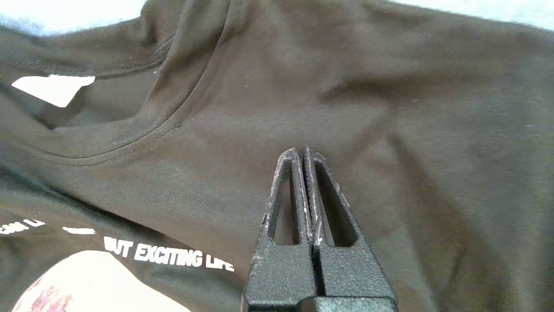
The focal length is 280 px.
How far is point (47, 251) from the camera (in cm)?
17.5
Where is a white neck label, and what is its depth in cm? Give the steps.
Pixel: (53, 89)
Edges: (52, 104), (53, 74)
Size in the image = √((53 − 52)² + (104 − 74)²) = 30 px
Physical size ≈ 1.7 cm
Depth = focal length × physical size ÷ size in the image = 280 × 1.7 ÷ 30 = 15.9 cm
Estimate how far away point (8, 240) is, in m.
0.175
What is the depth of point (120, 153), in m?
0.149
